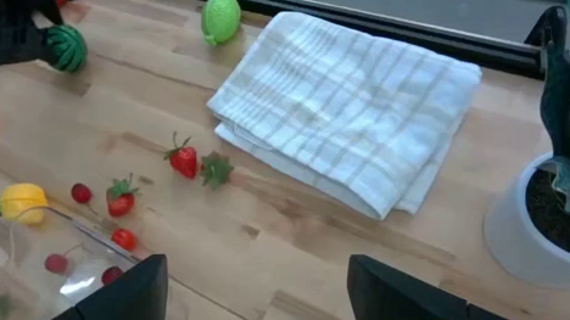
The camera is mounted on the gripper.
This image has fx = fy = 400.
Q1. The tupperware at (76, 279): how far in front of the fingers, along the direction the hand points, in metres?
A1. 0.287

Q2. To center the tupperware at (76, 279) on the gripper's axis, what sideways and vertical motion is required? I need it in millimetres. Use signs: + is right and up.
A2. [-184, -178]

